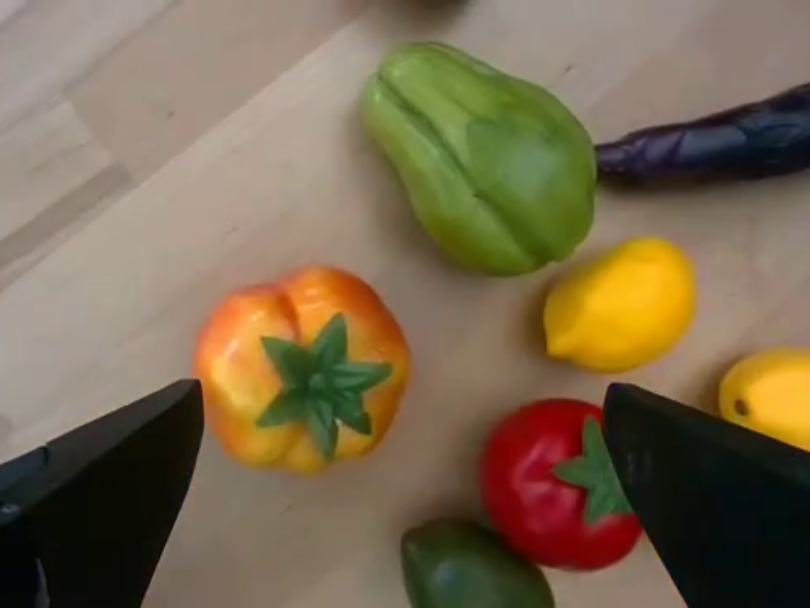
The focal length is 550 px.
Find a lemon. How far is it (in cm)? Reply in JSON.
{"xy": [618, 301], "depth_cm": 21.8}
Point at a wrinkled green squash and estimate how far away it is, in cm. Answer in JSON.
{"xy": [486, 156], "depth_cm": 19.3}
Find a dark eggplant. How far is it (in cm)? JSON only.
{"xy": [756, 132], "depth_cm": 22.1}
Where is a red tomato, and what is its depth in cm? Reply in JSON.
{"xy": [559, 482], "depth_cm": 20.9}
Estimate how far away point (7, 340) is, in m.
0.23
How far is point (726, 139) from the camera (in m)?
0.23
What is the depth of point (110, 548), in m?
0.07
